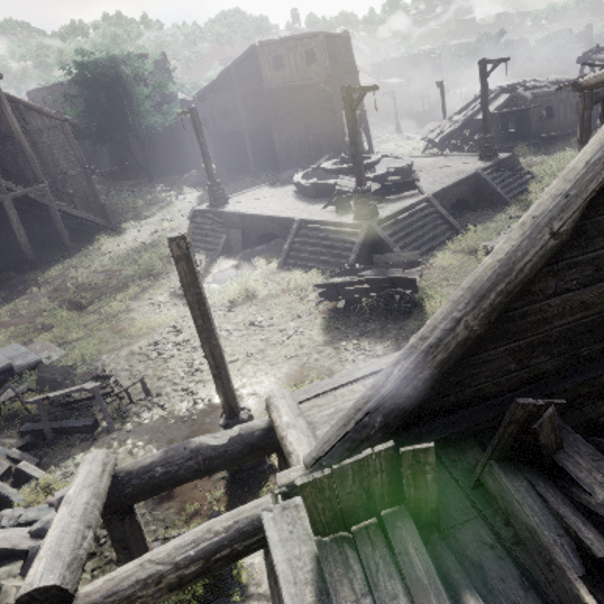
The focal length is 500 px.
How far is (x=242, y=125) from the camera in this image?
39112mm

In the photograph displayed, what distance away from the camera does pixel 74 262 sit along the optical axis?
27.4 m

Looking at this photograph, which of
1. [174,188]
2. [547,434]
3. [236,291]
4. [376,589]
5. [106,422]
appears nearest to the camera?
[376,589]

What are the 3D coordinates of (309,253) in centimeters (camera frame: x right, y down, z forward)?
(40, -193, 1972)

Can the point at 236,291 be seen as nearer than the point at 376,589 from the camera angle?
No

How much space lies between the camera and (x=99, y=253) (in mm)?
28244

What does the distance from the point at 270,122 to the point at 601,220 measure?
37.3 meters

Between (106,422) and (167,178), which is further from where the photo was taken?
(167,178)

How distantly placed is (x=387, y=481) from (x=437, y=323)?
1.42 meters

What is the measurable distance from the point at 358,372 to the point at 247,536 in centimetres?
296

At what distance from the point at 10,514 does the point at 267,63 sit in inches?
1302

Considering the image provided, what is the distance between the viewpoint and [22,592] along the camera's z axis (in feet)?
14.1

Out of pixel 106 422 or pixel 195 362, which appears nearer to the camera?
pixel 106 422

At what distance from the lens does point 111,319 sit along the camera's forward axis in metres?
18.8

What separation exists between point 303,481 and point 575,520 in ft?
6.78

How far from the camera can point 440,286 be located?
15721 millimetres

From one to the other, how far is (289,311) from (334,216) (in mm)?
5623

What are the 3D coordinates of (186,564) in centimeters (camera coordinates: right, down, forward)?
(-94, 220, 445)

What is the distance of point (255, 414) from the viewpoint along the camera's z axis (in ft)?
38.6

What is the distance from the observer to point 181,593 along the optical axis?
24.9ft

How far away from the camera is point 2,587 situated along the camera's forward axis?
8.24 m

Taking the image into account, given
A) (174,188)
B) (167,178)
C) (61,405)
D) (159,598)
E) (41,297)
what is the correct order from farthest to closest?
1. (167,178)
2. (174,188)
3. (41,297)
4. (61,405)
5. (159,598)

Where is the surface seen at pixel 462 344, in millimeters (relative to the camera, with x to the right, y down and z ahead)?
(1442, 371, 4308)
